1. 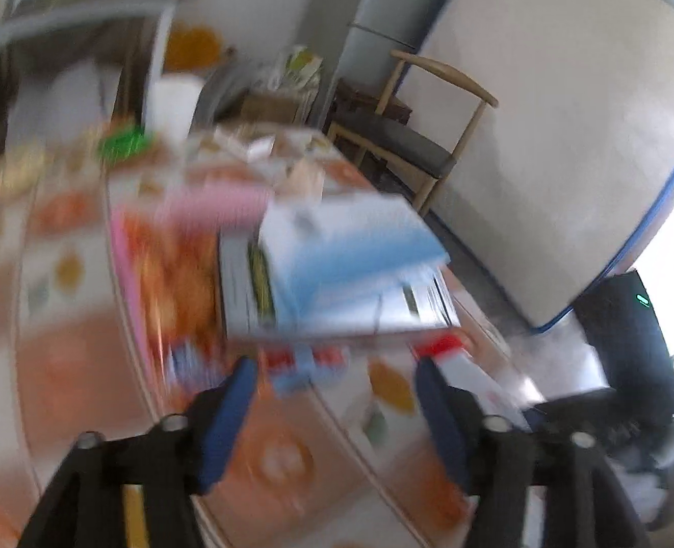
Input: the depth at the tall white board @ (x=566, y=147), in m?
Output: 0.956
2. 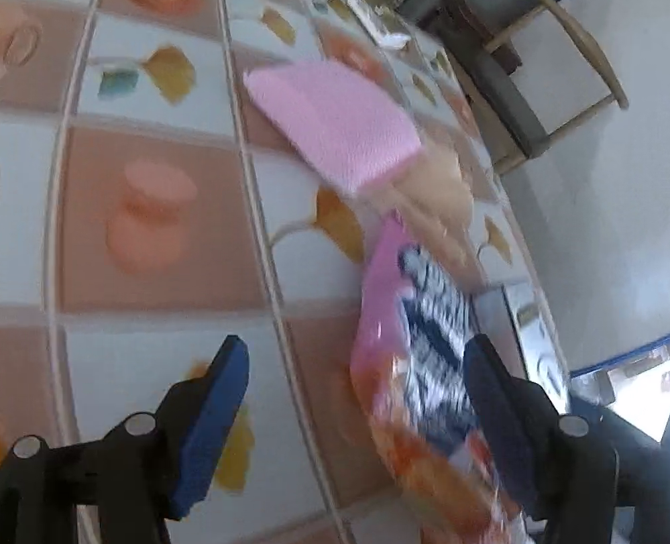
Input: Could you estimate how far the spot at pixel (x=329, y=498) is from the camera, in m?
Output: 0.162
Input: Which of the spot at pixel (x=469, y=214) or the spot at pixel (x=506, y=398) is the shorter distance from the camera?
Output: spot at pixel (x=506, y=398)
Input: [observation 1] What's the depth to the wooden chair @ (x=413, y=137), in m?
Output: 1.024
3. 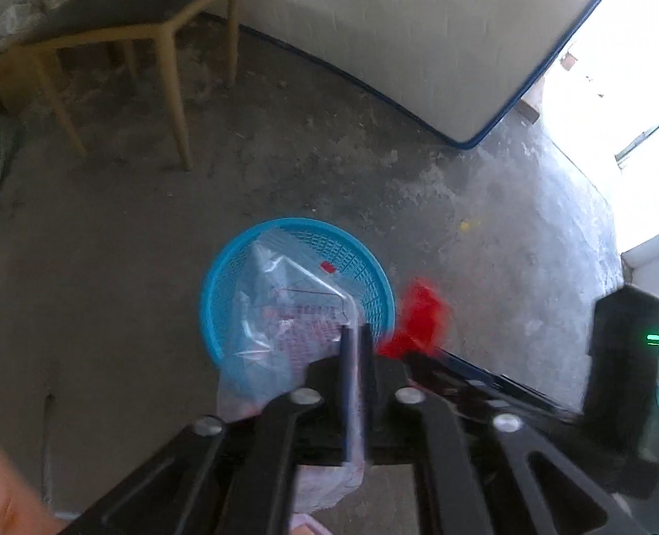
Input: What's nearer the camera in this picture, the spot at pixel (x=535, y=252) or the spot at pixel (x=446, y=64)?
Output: spot at pixel (x=446, y=64)
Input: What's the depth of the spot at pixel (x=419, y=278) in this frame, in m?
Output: 0.671
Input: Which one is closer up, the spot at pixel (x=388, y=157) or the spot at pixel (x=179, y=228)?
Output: spot at pixel (x=179, y=228)
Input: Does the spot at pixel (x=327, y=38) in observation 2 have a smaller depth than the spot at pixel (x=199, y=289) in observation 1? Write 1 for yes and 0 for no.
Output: 0
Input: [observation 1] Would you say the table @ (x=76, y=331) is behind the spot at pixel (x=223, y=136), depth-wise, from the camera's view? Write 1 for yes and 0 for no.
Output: 0
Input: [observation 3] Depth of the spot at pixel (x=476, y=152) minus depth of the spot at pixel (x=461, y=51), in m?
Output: 0.273
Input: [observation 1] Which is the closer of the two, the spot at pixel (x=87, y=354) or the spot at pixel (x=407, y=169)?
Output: spot at pixel (x=87, y=354)
